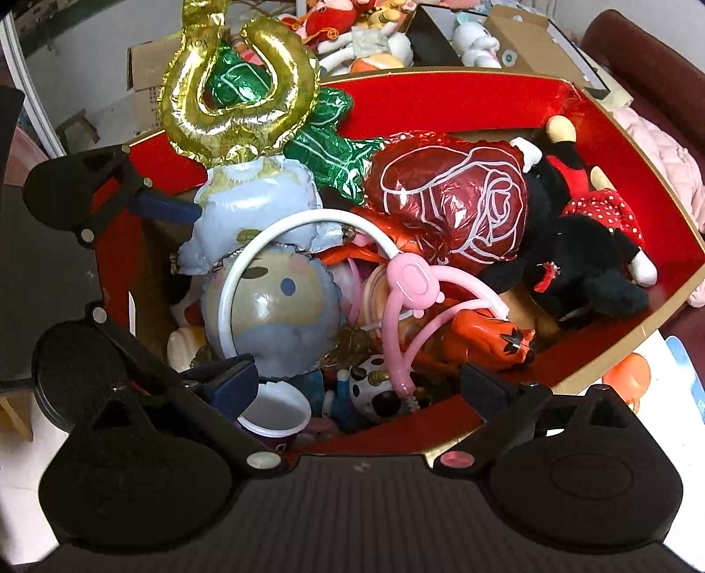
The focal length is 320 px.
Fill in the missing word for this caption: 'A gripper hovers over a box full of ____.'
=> Toys
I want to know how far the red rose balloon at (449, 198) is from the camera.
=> 0.222 m.
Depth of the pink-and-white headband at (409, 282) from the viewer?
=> 0.216 m.
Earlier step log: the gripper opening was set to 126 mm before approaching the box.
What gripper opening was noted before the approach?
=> 126 mm
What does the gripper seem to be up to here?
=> Picking through items in a box
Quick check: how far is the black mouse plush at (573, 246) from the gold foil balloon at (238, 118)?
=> 0.287 m.
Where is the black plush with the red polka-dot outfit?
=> In the big red-lined box
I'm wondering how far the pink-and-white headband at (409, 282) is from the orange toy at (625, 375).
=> 0.324 m.
